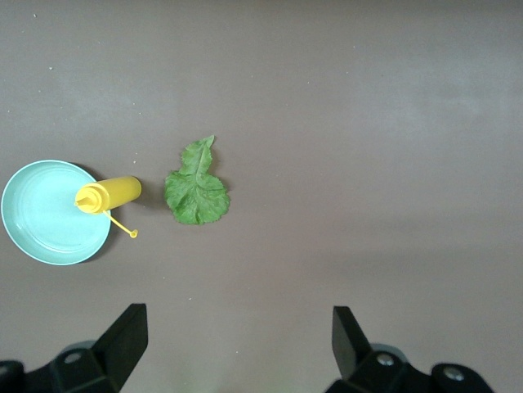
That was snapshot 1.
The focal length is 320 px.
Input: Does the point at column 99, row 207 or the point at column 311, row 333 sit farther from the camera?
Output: The point at column 311, row 333.
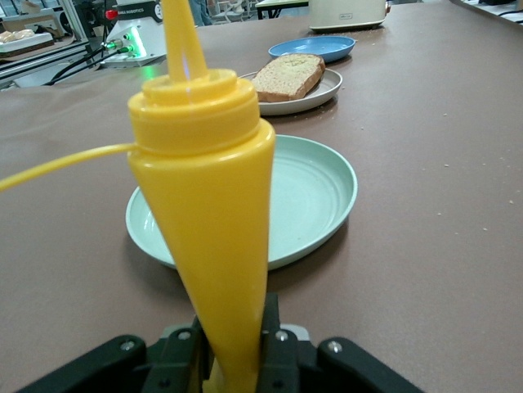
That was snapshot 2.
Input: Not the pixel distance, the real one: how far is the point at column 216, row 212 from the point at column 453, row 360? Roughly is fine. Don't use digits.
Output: Sixteen centimetres.
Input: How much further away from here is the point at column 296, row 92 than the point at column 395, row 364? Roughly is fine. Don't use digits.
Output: Thirty-one centimetres.
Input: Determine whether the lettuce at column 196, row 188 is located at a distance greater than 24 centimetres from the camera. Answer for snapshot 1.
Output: Yes.
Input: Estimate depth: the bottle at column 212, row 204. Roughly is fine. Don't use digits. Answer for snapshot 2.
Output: Nine centimetres.
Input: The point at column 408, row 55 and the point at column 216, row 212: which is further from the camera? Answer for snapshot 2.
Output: The point at column 408, row 55.
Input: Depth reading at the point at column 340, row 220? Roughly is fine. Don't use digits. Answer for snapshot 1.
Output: Sixty-two centimetres.
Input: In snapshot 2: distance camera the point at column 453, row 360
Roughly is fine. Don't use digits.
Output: Seventeen centimetres.
